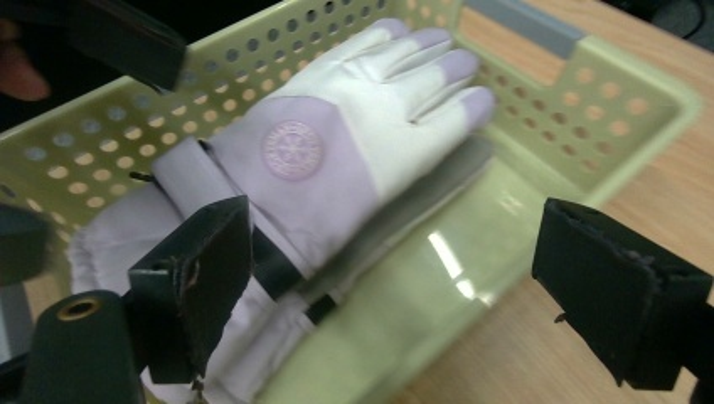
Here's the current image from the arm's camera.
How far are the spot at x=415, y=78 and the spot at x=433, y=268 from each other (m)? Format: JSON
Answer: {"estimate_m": 0.108}
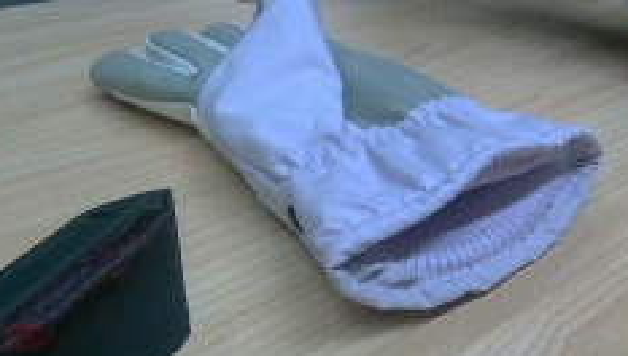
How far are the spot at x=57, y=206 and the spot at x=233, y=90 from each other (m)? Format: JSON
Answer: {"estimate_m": 0.080}
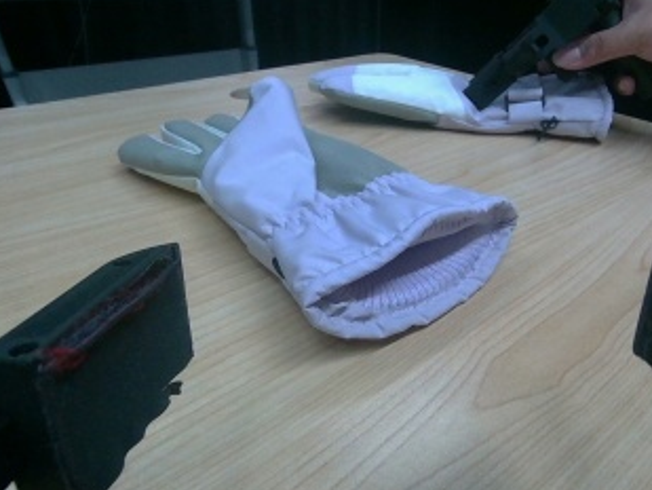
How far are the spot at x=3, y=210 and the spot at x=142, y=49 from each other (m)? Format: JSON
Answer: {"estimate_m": 1.368}
